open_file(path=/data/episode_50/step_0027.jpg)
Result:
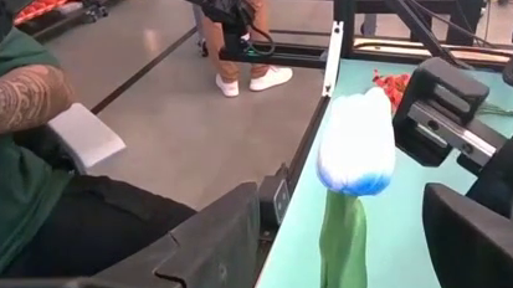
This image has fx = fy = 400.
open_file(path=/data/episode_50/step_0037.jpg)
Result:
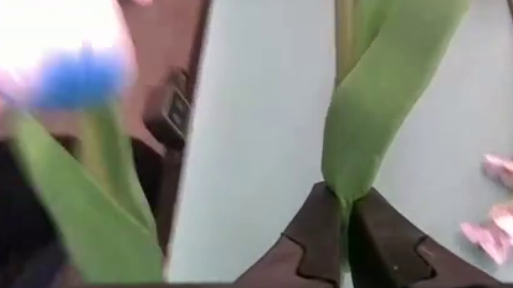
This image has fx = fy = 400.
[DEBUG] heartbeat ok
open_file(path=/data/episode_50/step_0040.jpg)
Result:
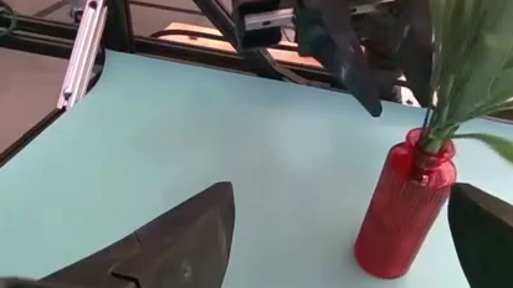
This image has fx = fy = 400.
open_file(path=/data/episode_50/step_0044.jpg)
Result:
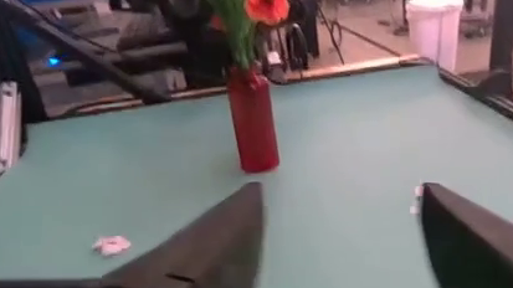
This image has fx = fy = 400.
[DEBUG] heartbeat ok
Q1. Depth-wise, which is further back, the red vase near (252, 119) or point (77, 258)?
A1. the red vase near (252, 119)

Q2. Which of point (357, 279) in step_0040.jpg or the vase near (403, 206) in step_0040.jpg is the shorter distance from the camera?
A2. the vase near (403, 206) in step_0040.jpg

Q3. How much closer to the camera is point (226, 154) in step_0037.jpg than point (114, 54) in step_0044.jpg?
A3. 65cm

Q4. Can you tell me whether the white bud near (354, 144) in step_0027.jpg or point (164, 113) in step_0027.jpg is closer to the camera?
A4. the white bud near (354, 144) in step_0027.jpg

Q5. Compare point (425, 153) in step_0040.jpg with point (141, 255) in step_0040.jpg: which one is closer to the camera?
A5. point (141, 255) in step_0040.jpg

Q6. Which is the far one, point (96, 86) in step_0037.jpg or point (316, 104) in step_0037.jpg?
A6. point (316, 104) in step_0037.jpg

